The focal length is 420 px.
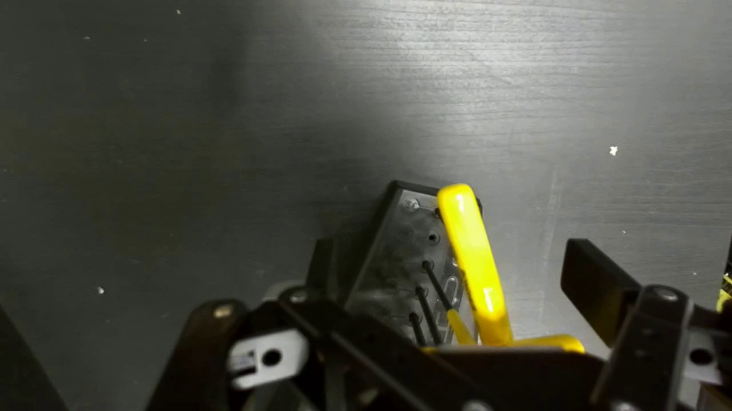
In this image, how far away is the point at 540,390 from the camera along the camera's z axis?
0.276ft

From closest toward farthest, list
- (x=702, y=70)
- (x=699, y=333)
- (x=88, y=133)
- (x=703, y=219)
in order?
(x=699, y=333), (x=88, y=133), (x=702, y=70), (x=703, y=219)

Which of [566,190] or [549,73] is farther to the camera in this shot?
[566,190]

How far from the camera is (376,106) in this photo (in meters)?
0.245

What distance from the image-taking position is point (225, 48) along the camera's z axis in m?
0.230

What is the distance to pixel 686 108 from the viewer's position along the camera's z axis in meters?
0.261

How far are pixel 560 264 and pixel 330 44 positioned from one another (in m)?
0.204

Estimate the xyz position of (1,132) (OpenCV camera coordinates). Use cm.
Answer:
(-20.2, -4.0, 23.0)

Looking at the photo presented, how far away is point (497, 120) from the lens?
253 mm

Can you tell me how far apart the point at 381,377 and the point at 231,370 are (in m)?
0.038

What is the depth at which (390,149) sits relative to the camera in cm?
25.2

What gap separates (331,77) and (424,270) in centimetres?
12.5

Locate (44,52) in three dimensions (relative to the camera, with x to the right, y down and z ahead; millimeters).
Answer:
(-172, -82, 223)

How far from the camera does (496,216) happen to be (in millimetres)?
269

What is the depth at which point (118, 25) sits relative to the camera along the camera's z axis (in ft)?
0.730

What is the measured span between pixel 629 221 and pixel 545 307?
80 millimetres

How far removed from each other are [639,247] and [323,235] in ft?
0.701

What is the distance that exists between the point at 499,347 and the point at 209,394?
2.51 inches

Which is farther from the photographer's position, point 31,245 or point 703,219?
point 703,219

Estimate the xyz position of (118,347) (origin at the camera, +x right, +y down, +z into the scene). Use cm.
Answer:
(-16.0, 9.0, 26.7)

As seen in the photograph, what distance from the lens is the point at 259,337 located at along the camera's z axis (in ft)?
0.359

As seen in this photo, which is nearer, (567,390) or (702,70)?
(567,390)

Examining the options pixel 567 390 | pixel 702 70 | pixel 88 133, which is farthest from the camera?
pixel 702 70
